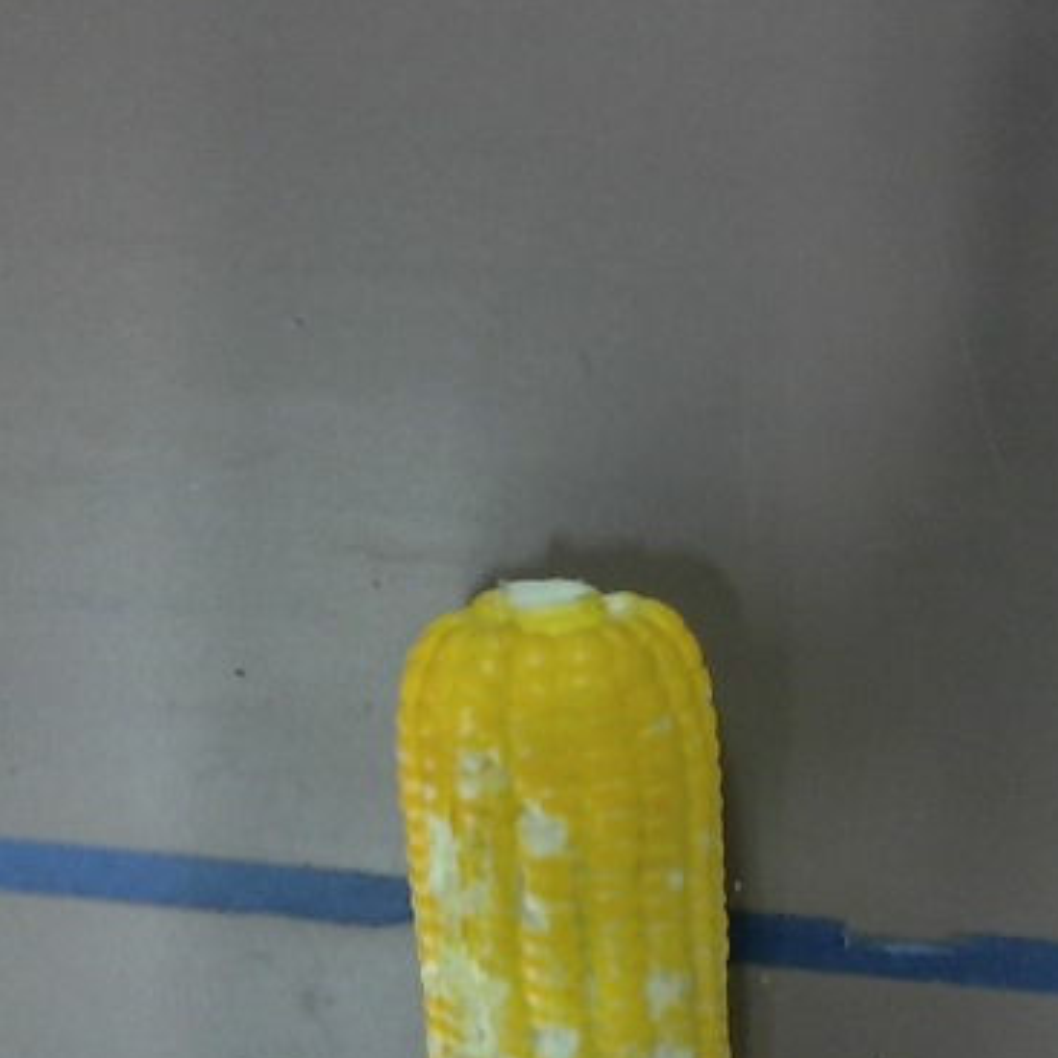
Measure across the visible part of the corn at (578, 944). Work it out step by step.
Physical size ~ 4.6 cm
Edges: (418, 951), (723, 939)
Size in the image = sqrt((723 - 418)**2 + (951 - 939)**2) = 305 px
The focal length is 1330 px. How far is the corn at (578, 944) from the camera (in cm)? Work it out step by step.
Distance from the camera = focal length * physical size / size in the image = 1330 * 4.6 / 305 = 20.1 cm
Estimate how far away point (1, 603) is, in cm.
22.9
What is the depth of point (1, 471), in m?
0.225
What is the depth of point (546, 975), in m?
0.190
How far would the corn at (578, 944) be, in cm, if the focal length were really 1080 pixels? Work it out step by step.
Distance from the camera = focal length * physical size / size in the image = 1080 * 4.6 / 305 = 16.3 cm
